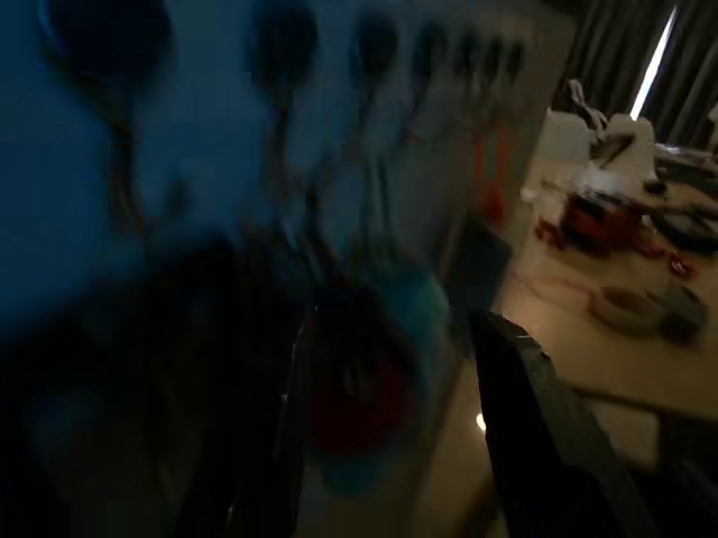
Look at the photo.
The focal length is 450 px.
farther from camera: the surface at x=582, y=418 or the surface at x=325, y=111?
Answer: surface at x=325, y=111
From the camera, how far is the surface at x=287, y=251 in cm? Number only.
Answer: 13
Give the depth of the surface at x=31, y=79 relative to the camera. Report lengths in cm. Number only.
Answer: 7
